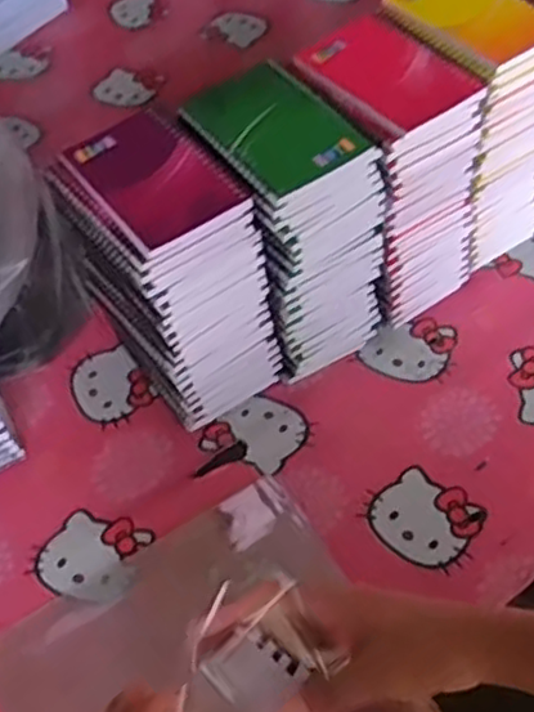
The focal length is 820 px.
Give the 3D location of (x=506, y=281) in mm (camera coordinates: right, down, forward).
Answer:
(229, -71, 779)

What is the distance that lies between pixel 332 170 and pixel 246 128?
0.248 ft

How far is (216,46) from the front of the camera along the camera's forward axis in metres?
1.059

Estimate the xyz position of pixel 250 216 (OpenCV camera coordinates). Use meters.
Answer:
(-0.011, -0.094, 0.567)

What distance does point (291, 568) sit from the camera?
60.8cm

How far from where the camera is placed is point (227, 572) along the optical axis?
2.021 ft

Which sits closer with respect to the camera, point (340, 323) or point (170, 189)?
point (170, 189)

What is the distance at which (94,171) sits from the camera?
0.589 metres

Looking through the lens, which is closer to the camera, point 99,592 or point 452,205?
point 99,592

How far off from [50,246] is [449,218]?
372 mm

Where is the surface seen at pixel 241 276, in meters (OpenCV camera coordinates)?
(-0.018, -0.058, 0.609)

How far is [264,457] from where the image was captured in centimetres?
68.3

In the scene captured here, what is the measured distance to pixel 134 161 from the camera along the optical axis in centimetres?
59.3

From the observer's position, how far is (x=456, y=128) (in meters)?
0.619

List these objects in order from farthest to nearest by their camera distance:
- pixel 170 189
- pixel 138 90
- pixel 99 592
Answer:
1. pixel 138 90
2. pixel 99 592
3. pixel 170 189

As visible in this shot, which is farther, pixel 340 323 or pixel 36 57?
pixel 36 57

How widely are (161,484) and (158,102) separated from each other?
51.9 cm

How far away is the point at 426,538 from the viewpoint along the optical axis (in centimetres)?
62.3

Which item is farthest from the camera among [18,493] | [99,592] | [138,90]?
[138,90]

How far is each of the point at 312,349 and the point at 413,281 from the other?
0.358ft

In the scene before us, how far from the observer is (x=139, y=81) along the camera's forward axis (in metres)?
1.031

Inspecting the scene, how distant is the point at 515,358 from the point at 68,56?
717 mm

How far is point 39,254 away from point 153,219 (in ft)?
0.898
